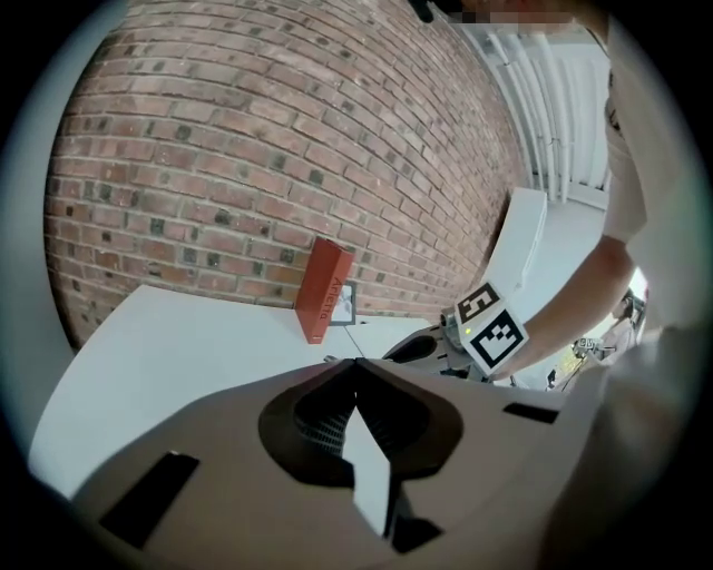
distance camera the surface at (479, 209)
approximately 869 millimetres
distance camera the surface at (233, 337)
approximately 318 millimetres
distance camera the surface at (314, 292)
approximately 424 millimetres
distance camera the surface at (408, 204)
approximately 594 millimetres
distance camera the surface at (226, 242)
approximately 369 millimetres
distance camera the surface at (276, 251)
approximately 446 millimetres
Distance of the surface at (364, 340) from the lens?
approximately 527 millimetres
